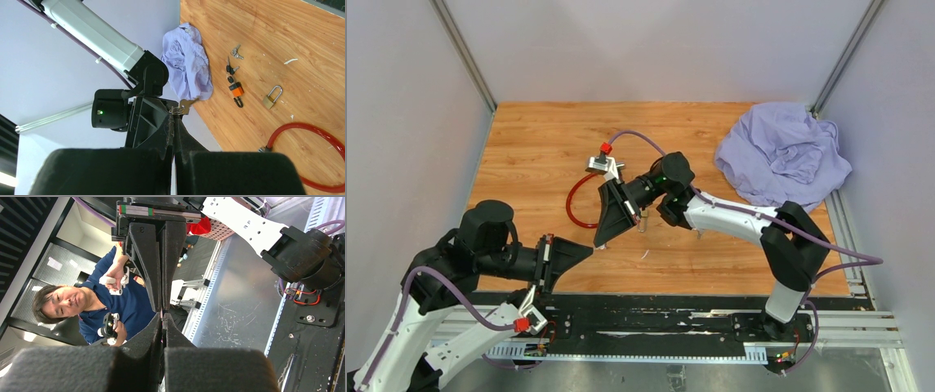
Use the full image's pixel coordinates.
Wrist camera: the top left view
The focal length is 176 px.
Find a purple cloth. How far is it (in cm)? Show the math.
Pixel: (185, 61)
Edges: (175, 28), (196, 98)
Size in the image = √((196 − 175)² + (98 − 28)²) = 73 px
Physical size ≈ 33.9 cm
Depth = focal length × physical size / size in the image = 176 × 33.9 / 73 = 81.7 cm
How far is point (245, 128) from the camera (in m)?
0.621
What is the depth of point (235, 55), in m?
0.535
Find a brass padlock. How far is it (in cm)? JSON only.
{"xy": [271, 97], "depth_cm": 46.2}
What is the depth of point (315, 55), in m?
0.328
